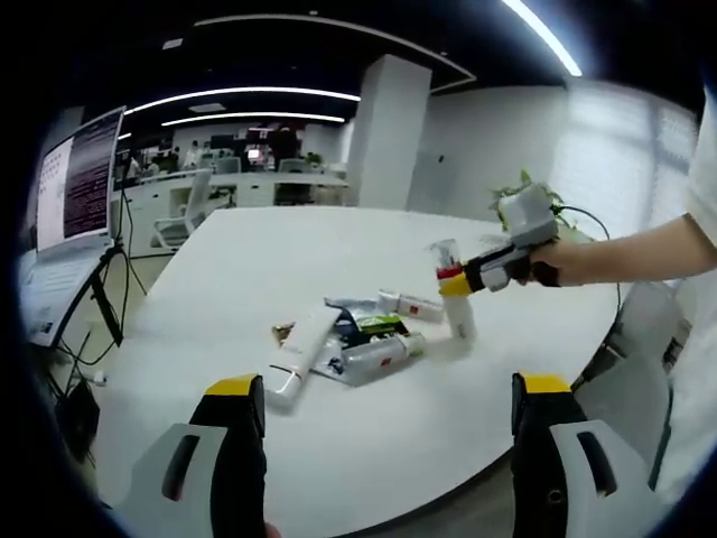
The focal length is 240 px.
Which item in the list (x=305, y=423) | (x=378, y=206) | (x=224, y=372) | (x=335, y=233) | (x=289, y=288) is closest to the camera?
(x=305, y=423)

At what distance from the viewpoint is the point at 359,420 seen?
22.4 cm

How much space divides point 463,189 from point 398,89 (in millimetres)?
1535

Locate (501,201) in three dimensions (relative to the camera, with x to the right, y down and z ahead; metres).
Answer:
(0.156, -0.097, 0.269)

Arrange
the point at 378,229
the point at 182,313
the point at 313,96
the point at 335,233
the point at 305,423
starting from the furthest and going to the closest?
the point at 313,96 > the point at 378,229 > the point at 335,233 > the point at 182,313 > the point at 305,423

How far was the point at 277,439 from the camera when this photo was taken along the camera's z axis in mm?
180

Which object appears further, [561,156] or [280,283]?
[561,156]

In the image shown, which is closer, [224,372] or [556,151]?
[224,372]

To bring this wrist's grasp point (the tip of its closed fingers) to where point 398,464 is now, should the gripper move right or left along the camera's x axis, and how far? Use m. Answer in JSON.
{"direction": "right", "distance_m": 0.019}

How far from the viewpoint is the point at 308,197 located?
10.957ft

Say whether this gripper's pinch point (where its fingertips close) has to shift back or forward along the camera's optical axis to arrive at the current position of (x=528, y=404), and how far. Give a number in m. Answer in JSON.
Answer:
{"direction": "back", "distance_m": 0.053}

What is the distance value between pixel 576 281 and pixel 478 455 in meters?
0.236

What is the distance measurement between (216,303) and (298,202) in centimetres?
330.9

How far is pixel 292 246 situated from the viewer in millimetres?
626

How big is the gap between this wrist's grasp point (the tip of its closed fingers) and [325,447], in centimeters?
14.6

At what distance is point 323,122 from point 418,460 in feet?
23.099

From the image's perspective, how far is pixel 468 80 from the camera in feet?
7.358

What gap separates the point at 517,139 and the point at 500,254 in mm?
2602

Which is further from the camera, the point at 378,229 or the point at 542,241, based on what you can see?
the point at 378,229

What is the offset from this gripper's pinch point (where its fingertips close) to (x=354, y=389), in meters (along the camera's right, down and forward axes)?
(-0.030, 0.087, 0.139)

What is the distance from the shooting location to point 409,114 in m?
2.413

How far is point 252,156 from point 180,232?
358.8 cm

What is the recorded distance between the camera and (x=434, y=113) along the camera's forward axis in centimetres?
304.1

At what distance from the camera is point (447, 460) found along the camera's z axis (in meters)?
0.186

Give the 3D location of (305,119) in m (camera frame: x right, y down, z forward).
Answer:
(-2.071, -4.257, 5.198)

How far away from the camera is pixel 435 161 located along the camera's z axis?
3.142 metres

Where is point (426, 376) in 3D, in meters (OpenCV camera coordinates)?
(0.061, 0.136, 0.298)
